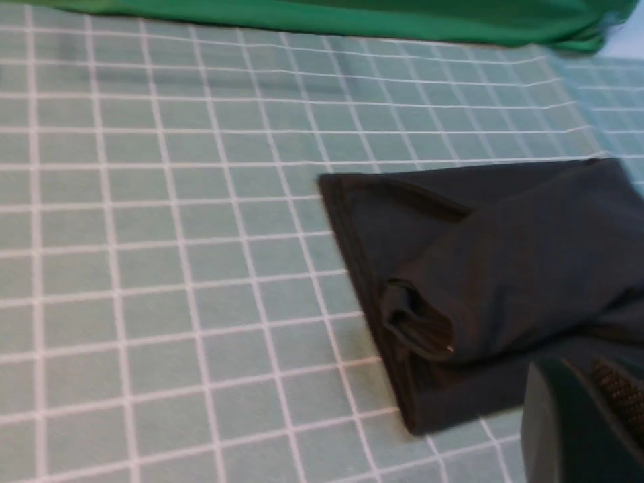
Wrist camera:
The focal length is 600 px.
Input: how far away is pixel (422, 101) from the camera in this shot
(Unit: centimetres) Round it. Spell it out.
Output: Sixty-seven centimetres.
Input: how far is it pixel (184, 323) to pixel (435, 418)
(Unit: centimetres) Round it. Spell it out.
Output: Nineteen centimetres.
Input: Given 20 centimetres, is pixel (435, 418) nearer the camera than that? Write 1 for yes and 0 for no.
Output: 0
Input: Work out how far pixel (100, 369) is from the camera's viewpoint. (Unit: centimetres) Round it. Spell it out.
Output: Thirty-eight centimetres.
